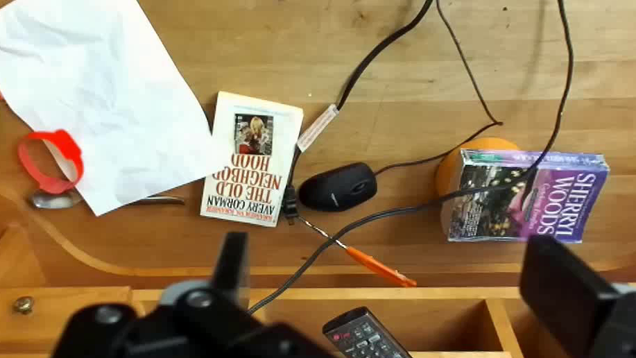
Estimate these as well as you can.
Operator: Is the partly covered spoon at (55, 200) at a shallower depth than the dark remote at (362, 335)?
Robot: No
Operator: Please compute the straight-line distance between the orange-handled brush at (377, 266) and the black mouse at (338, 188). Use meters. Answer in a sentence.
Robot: The orange-handled brush at (377, 266) and the black mouse at (338, 188) are 0.119 m apart.
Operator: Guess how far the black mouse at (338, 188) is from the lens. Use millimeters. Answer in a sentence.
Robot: The z-distance from the camera to the black mouse at (338, 188) is 666 mm.
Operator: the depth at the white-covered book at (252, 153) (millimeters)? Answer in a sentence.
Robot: Along the camera's viewing axis, the white-covered book at (252, 153) is 647 mm out.
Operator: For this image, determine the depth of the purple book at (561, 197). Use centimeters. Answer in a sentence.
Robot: In this image, the depth of the purple book at (561, 197) is roughly 61.3 cm.
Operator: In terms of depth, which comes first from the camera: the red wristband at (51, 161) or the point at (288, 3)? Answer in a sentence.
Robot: For the red wristband at (51, 161) versus the point at (288, 3), closer to the camera is the point at (288, 3).
